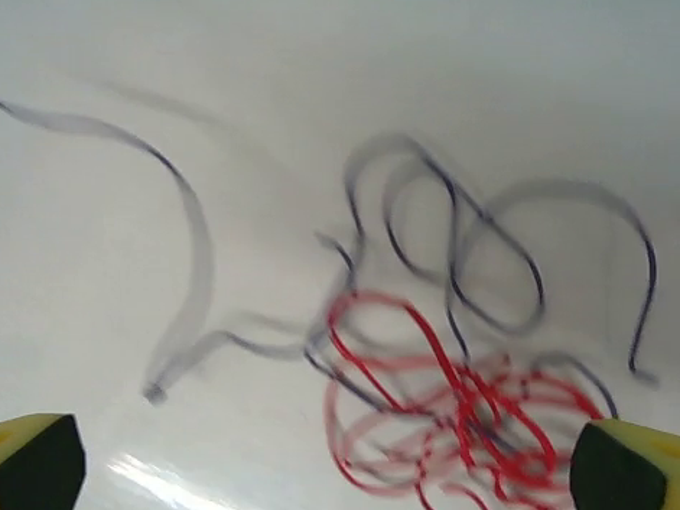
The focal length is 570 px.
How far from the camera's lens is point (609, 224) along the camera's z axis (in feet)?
0.689

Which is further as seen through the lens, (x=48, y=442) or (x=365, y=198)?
(x=365, y=198)

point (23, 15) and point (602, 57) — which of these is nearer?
point (602, 57)

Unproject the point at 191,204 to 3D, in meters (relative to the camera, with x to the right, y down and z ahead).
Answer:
(-0.065, -0.022, 0.244)

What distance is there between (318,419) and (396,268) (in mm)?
66

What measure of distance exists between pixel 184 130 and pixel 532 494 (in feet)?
0.661

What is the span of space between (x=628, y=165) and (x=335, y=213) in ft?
0.365

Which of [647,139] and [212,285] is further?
[212,285]

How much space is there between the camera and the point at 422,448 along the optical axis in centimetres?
21.3

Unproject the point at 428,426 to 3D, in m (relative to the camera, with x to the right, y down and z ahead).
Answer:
(0.033, 0.064, 0.213)

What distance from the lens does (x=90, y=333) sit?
0.807ft

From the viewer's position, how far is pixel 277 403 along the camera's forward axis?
0.226 meters

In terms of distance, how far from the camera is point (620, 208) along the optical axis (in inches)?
8.26

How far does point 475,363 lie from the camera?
213 mm

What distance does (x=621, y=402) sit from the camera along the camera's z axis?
202mm

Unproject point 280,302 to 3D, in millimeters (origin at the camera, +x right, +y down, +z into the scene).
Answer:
(-24, 19, 231)

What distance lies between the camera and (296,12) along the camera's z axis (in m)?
0.246

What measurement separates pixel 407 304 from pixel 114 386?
0.426 ft

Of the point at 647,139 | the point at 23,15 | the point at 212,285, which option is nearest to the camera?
the point at 647,139

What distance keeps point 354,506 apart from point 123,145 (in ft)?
0.600

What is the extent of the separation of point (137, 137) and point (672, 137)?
8.60 inches

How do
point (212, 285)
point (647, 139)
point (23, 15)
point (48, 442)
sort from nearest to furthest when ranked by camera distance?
point (48, 442)
point (647, 139)
point (212, 285)
point (23, 15)

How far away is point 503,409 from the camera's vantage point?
0.209 meters
